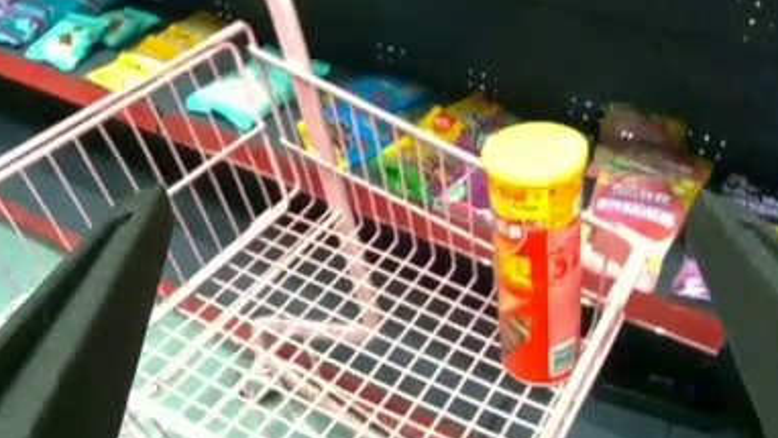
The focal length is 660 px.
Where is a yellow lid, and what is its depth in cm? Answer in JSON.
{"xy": [536, 151], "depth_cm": 44.8}
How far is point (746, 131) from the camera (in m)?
0.885
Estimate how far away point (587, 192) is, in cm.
86.2
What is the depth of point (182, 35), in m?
1.146
